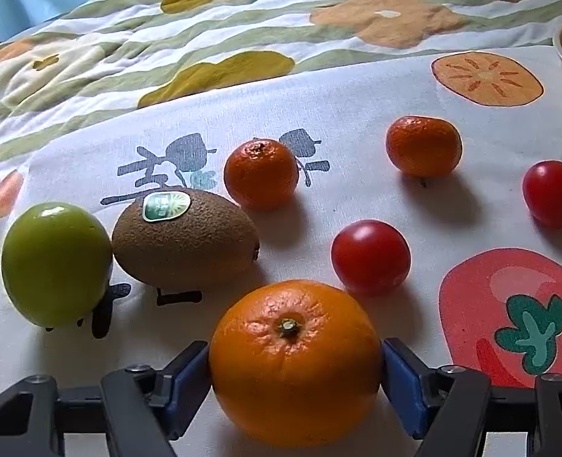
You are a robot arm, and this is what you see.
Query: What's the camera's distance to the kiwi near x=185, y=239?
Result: approximately 188 millimeters
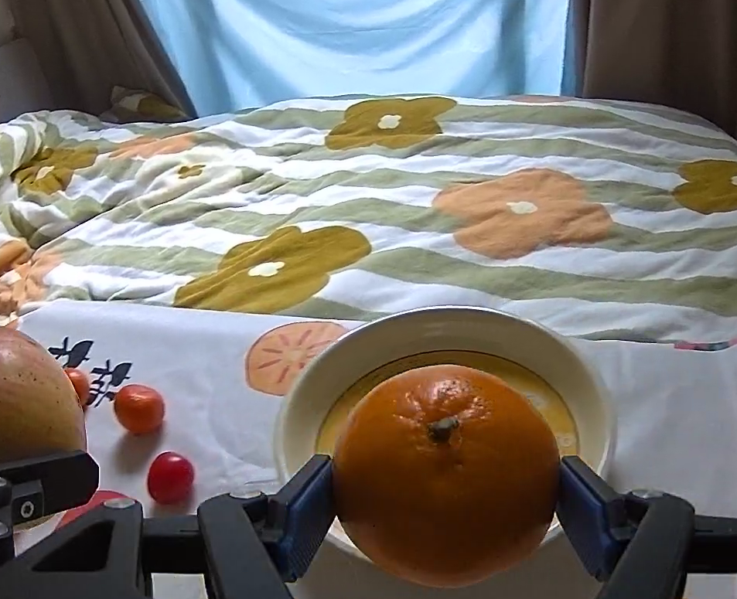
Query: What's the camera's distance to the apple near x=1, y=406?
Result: approximately 149 millimeters
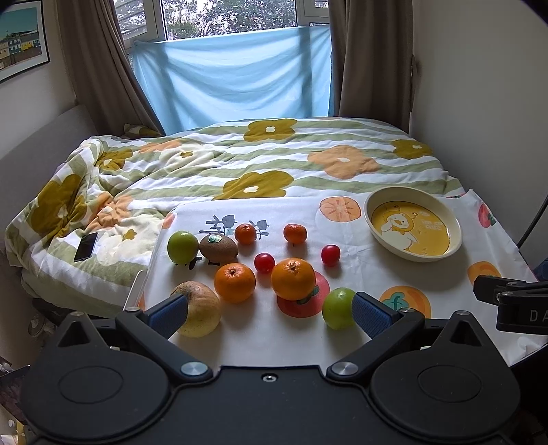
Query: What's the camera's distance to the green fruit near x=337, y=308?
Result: approximately 298 millimeters
